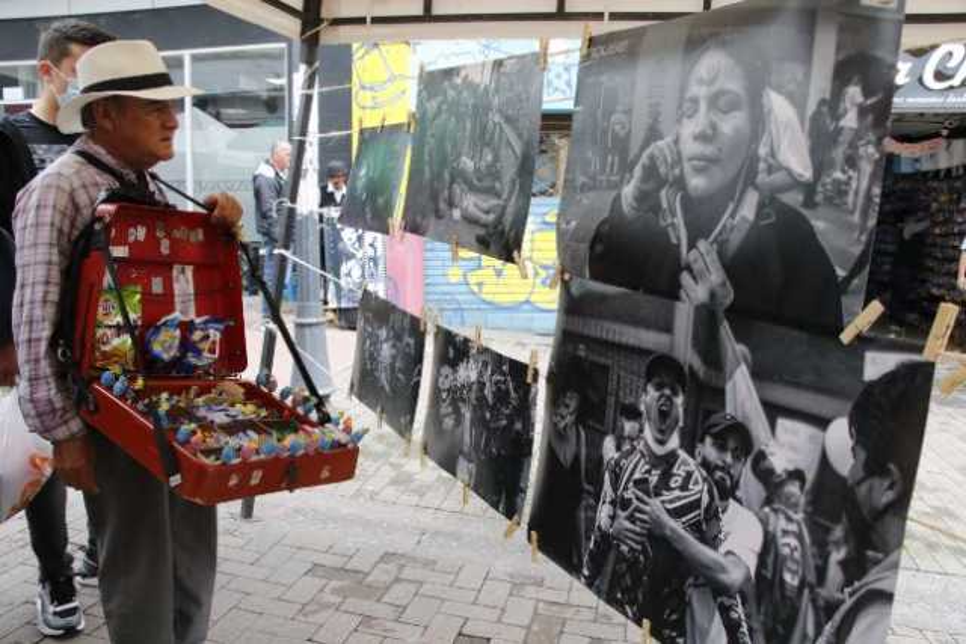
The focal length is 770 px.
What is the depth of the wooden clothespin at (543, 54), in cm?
277.0
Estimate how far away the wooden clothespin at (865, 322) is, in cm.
174.5
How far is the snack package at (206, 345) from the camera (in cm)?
240.6
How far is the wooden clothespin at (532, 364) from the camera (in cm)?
290.6
